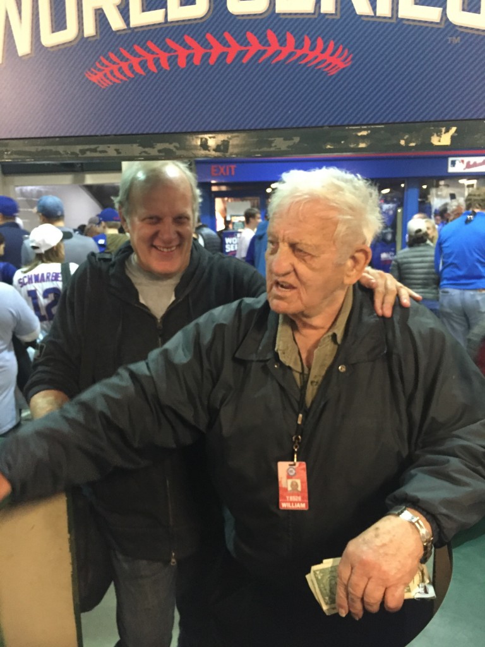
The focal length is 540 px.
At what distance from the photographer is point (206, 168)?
8445mm

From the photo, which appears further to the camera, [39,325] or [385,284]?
[39,325]

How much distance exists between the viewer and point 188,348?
138 centimetres

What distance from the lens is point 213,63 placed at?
1.12 m

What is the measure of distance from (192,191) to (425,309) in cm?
79

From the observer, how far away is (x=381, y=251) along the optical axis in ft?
28.4

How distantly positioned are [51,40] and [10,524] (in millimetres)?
1060

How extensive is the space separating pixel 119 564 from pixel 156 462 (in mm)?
381

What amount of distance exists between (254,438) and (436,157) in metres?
7.92

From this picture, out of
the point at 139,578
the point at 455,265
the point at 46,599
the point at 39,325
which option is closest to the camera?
the point at 46,599

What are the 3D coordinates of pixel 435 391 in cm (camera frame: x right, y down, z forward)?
(44, 15, 121)

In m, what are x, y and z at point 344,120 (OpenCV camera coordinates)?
(0.21, -0.42, 1.11)

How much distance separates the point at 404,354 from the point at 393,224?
7763mm

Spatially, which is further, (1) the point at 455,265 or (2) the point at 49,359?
(1) the point at 455,265

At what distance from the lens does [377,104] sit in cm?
110

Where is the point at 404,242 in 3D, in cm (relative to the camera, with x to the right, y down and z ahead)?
(255, -128, 845)

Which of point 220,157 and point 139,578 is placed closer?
point 220,157

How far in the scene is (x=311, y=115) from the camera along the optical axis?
112 centimetres

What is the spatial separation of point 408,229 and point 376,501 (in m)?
4.42

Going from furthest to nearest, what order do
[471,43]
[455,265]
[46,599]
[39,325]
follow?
1. [455,265]
2. [39,325]
3. [46,599]
4. [471,43]

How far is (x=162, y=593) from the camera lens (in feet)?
5.43

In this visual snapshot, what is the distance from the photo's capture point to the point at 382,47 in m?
1.08

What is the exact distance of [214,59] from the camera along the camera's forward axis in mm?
1113
